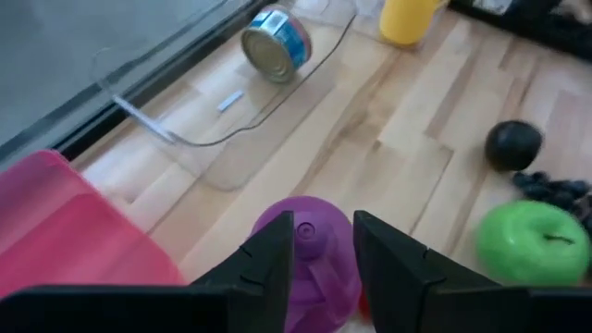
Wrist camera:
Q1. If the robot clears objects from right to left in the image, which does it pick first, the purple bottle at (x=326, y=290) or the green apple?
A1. the green apple

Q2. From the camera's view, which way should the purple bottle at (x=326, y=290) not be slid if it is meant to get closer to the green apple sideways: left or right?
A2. left

